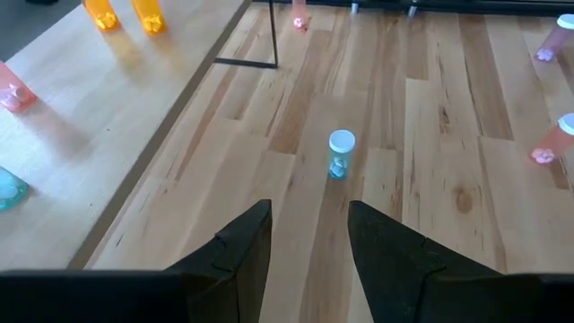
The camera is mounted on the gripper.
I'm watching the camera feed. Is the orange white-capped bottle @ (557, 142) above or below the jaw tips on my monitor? In the picture, the orange white-capped bottle @ (557, 142) is above the jaw tips.
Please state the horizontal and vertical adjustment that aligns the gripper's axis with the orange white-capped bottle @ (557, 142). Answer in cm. You'd move 28cm to the right and 3cm down.
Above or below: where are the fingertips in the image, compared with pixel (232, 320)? In the image, the fingertips are above pixel (232, 320).
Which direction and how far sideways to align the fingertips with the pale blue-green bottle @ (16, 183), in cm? Estimate: 18cm to the left.
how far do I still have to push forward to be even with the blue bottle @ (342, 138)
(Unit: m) Around 0.20m forward.
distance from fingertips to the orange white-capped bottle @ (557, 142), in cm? I'd put it at 35cm.
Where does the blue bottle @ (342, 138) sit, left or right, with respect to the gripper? The blue bottle @ (342, 138)? right.
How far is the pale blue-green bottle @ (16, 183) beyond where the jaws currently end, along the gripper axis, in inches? The pale blue-green bottle @ (16, 183): 3in.
